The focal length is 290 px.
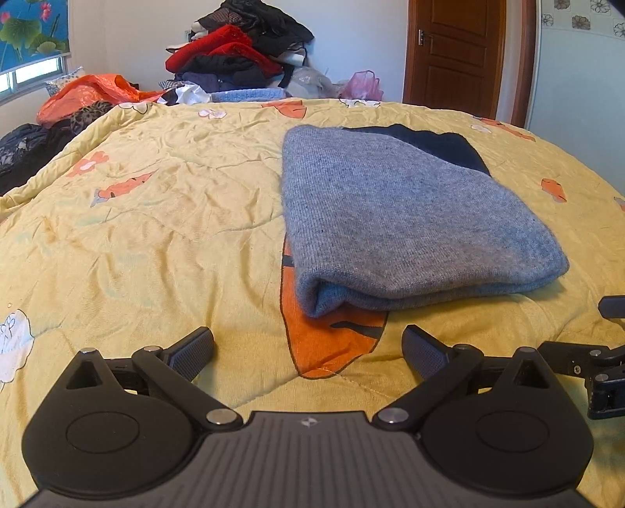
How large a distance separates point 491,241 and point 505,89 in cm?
261.4

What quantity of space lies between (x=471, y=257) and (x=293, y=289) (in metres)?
0.112

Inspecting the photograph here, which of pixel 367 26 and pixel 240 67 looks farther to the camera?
pixel 367 26

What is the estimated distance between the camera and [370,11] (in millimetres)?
1567

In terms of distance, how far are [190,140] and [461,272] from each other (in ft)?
1.336

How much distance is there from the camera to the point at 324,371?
13.1 cm

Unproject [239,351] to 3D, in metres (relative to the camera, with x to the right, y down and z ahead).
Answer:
(-0.034, 0.046, 0.139)

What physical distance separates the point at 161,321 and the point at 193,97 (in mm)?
792

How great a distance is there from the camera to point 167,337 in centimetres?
14.2

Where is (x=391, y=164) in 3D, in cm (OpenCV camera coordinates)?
(6.8, -7.7, 22.1)

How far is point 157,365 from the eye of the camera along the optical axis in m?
0.080

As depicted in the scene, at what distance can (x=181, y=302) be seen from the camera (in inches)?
6.37

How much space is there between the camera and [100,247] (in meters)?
0.198

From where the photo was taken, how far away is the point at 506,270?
152 millimetres

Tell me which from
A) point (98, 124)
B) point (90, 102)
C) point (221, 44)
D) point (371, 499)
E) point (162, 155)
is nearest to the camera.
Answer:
point (371, 499)

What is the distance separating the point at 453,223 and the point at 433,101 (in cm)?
235.4

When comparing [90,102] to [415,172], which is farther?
[90,102]

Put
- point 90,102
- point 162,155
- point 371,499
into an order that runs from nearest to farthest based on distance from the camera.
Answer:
point 371,499, point 162,155, point 90,102

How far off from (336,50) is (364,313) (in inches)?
90.98

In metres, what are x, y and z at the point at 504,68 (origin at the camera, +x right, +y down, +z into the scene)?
(1.663, -1.616, 1.643)

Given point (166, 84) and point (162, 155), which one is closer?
point (162, 155)

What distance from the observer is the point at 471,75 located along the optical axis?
1.766m

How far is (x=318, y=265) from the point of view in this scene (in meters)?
0.141
